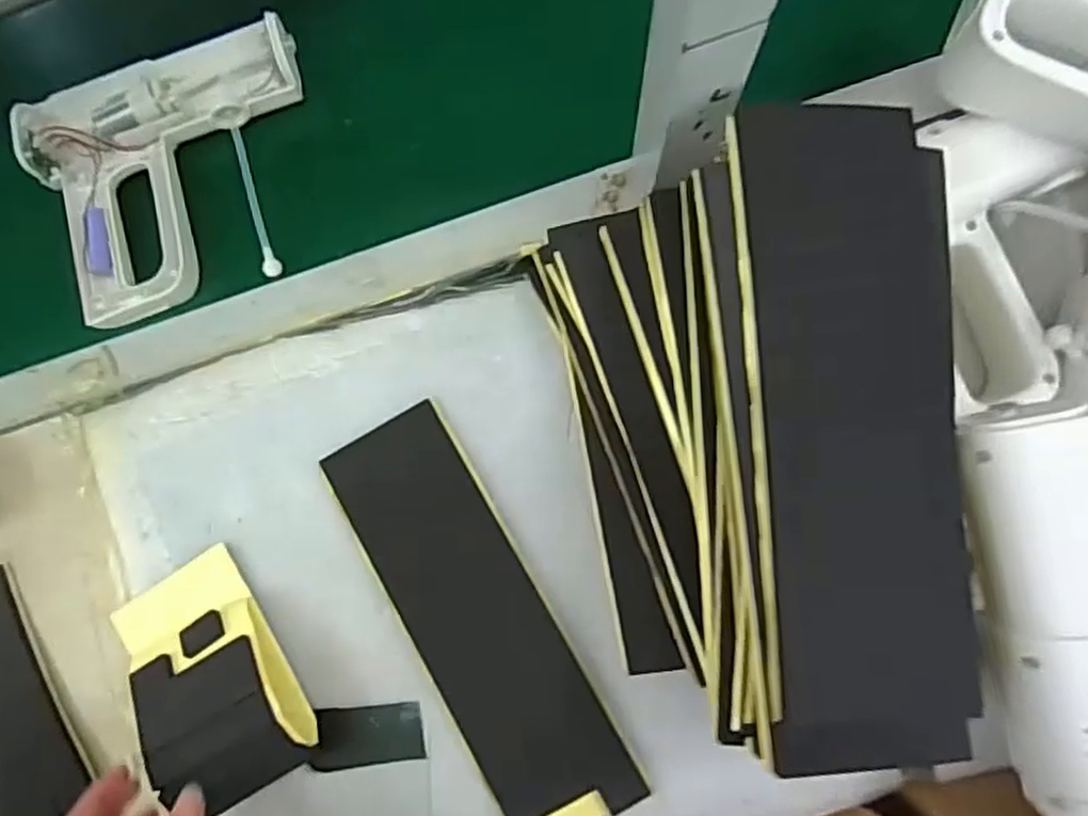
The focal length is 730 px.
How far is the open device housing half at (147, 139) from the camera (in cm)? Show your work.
Edges: (13, 153), (296, 48)
Physical span ≈ 23.1 cm
Span in the image = √((296 − 13)² + (153 − 48)²) = 302 px
Distance = focal length × physical span / span in the image = 730 × 23.1 / 302 = 55.8 cm
